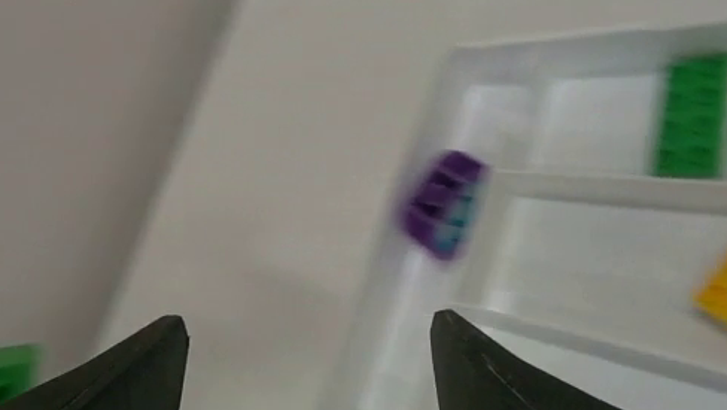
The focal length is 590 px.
**Question:** Compared with 82 mm, is the purple lego near [437, 213] narrower?
**Answer:** Yes.

**Question:** Against the purple lego near [437, 213], is the green brick near [691, 139] positioned right or left in this shot?
**Answer:** Right.

**Question:** For reaching the purple lego near [437, 213], does the green brick near [691, 139] go up or down in the picture?
**Answer:** Down.

